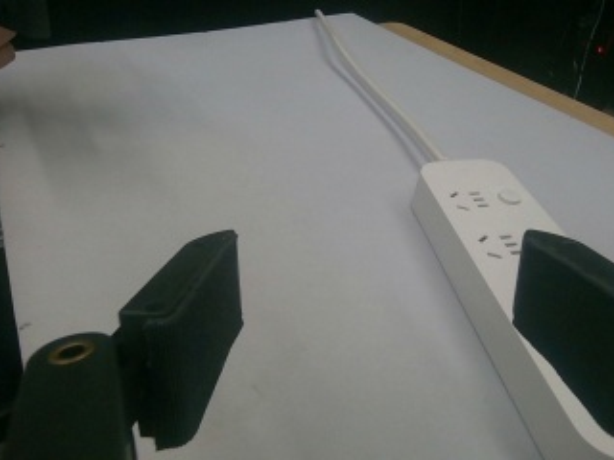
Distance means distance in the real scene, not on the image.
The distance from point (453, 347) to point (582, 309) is 15.1 cm.
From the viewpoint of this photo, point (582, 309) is 7.5 cm away.
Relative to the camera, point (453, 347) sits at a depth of 21.5 cm.
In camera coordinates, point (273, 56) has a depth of 50.2 cm.
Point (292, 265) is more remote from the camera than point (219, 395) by 6.1 cm.
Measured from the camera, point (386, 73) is 48.0 cm away.
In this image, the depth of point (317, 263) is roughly 25.6 cm.
